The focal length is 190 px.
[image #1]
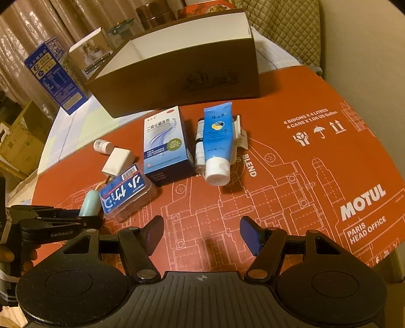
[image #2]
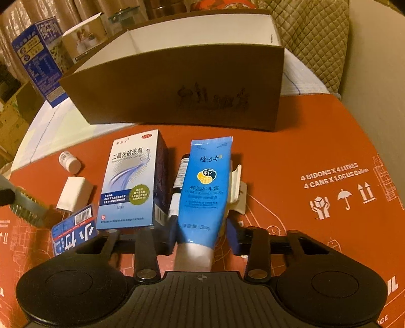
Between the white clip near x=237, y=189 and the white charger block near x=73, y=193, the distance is 0.205 meters.
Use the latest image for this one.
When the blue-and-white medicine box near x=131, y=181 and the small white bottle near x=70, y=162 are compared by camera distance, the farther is the small white bottle.
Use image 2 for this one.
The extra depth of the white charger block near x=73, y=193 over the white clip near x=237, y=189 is 0.049 meters.
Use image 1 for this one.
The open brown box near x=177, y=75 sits 0.293 meters from the camera.
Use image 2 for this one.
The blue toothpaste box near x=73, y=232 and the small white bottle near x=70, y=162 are 0.131 meters apart.
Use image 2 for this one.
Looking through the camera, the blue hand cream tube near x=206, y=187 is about 0.167 meters away.
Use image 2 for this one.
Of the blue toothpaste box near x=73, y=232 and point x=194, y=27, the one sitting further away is point x=194, y=27.
